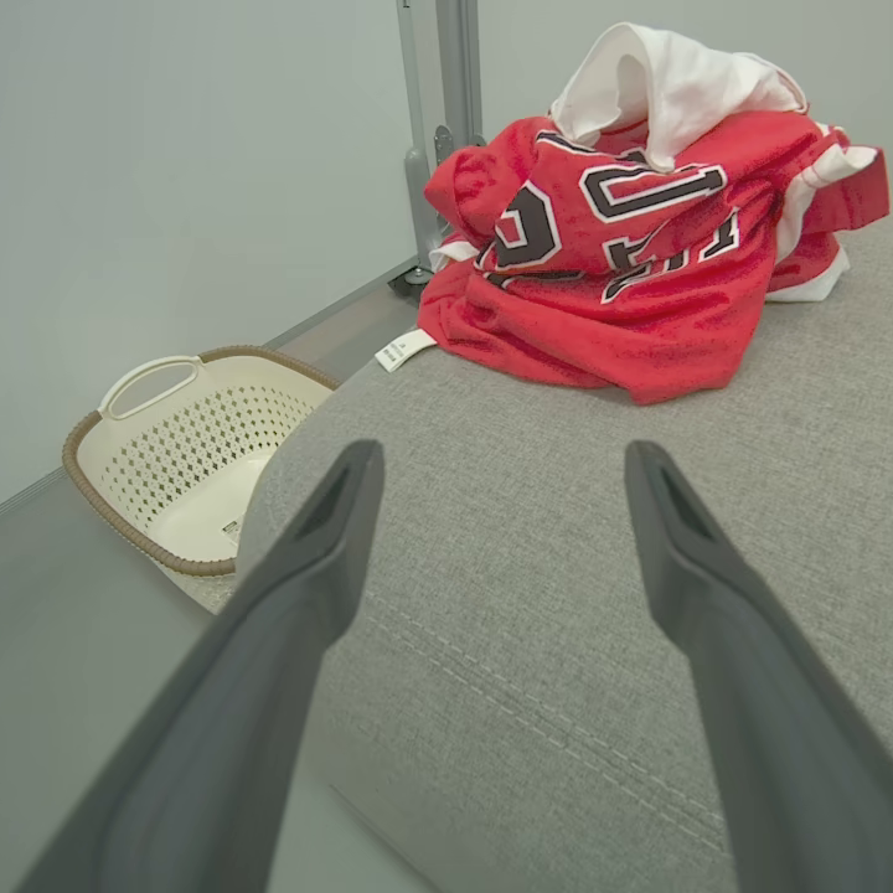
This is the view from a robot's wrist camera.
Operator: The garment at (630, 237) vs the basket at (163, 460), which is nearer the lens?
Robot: Should be the garment.
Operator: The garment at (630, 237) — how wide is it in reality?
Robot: I'd estimate 19.4 centimeters.
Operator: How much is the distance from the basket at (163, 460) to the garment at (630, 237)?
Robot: They're about 57.4 centimeters apart.
